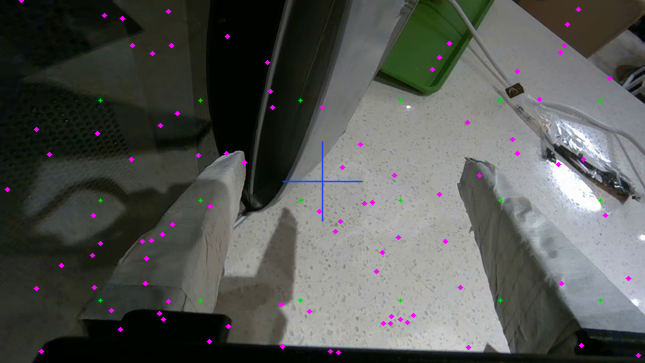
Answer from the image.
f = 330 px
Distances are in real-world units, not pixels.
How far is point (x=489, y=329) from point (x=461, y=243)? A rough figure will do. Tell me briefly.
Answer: ~0.08 m
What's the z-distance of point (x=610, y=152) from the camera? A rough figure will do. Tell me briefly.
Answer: 0.46 m, roughly.
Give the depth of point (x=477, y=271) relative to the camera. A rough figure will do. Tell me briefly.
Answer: Roughly 0.32 m.
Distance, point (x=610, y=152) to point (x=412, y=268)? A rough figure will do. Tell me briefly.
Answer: Close to 0.39 m.
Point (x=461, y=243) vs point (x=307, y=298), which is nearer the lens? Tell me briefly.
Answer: Point (x=307, y=298) is closer.
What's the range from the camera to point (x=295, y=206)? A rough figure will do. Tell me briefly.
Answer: Roughly 0.29 m.
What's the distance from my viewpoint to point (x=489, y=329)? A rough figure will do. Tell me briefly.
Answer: Around 0.29 m.
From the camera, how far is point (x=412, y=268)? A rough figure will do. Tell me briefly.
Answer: Its depth is about 0.30 m.
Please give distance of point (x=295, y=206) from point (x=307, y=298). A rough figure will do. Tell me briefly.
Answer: It's about 0.08 m.
